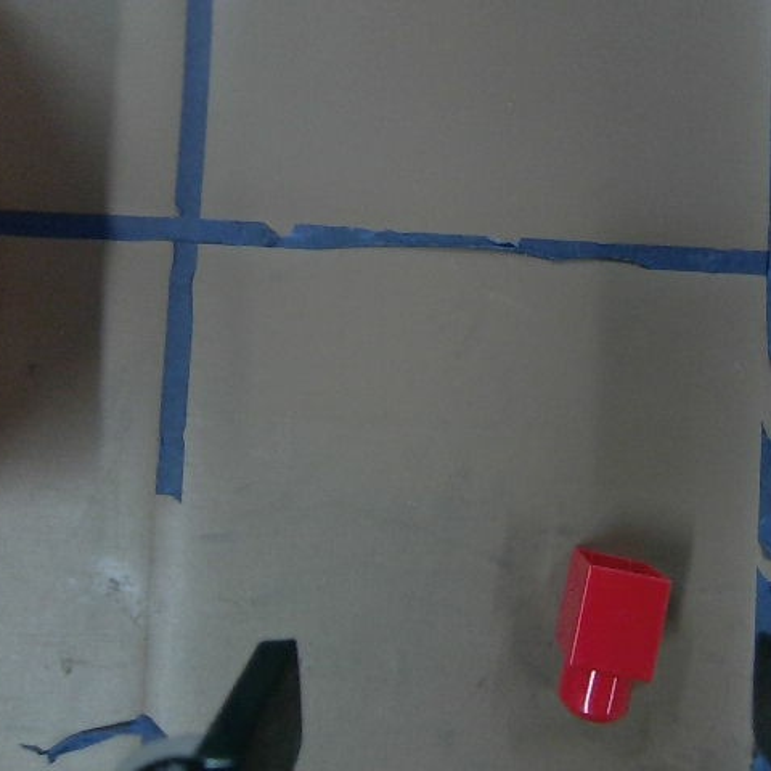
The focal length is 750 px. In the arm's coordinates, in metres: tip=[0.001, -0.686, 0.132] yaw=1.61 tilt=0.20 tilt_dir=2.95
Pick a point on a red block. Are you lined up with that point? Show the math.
Red block: pixel (615, 595)
Where the gripper would land: (483, 561)
Gap right in the image ≈ 0.045 m
Gap up in the image ≈ -0.009 m
Image right, in the arm's axes = (cos(yaw), sin(yaw)) = (cos(1.61), sin(1.61)) = (-0.039, 0.999)
Image up, in the arm's axes = (-sin(yaw), cos(yaw)) = (-0.999, -0.039)
Move = gap right · image right + gap up · image up = 0.045 · (-0.039, 0.999) + (-0.009) · (-0.999, -0.039) = (0.007, 0.045) m
New position = tip + move = (0.001, -0.686) + (0.007, 0.045) = (0.008, -0.641) m
Distance to move = √(0.007² + 0.045²) = 0.046 m
Lined up (within 0.02 m)? 0.046 ≥ 0.02, so no
